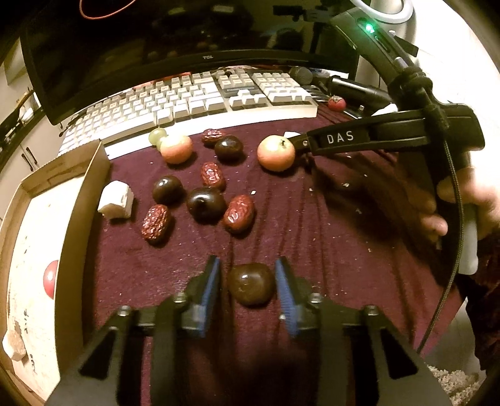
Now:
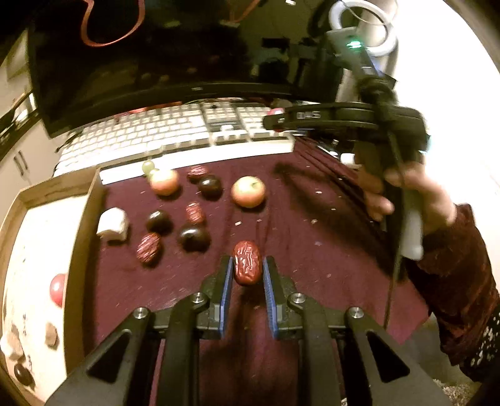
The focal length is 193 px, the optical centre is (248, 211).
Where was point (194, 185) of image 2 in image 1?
[210, 150]
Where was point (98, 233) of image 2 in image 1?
[99, 210]
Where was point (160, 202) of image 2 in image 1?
[171, 171]
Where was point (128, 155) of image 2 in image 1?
[135, 126]
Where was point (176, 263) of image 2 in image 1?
[188, 239]
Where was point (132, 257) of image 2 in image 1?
[137, 235]
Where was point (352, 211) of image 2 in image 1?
[389, 179]
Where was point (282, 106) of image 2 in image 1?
[301, 73]
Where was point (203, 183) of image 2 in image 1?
[221, 144]
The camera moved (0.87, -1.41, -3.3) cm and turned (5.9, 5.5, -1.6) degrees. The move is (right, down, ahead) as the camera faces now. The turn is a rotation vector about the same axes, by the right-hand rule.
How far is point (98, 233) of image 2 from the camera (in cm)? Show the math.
Same point in image 1: (99, 210)
Lens distortion: too large to triangulate
Depth by eye ≈ 15.0 cm
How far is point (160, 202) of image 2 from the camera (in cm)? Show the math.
Same point in image 1: (171, 171)
Lens distortion: too large to triangulate
Depth by eye ≈ 21.1 cm
